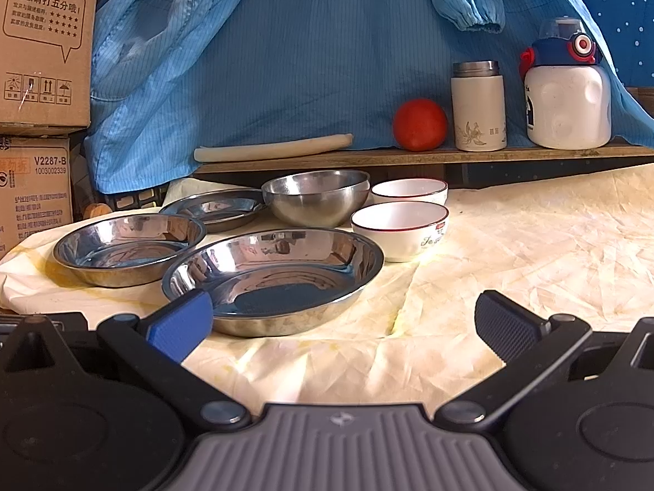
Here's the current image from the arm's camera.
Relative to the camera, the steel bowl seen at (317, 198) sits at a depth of 42.0 cm.
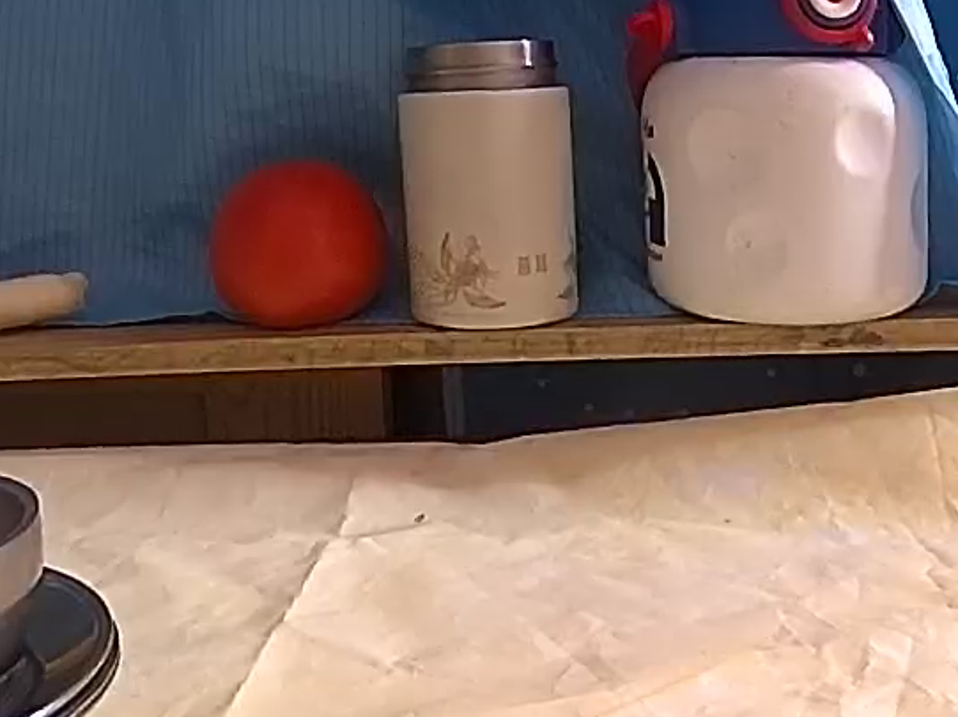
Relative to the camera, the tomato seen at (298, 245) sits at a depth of 49.6 cm.
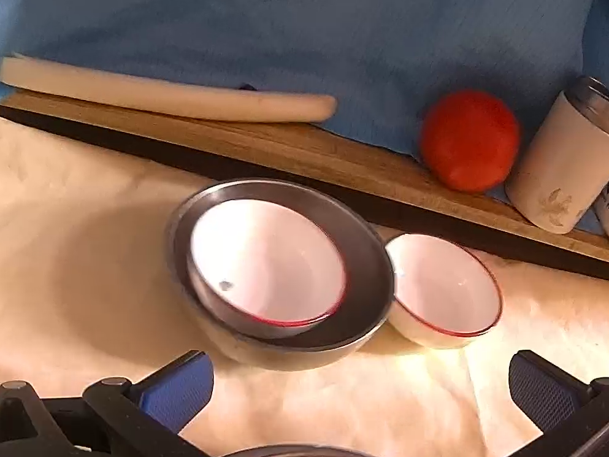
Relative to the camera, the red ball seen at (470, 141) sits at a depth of 28.9 cm.
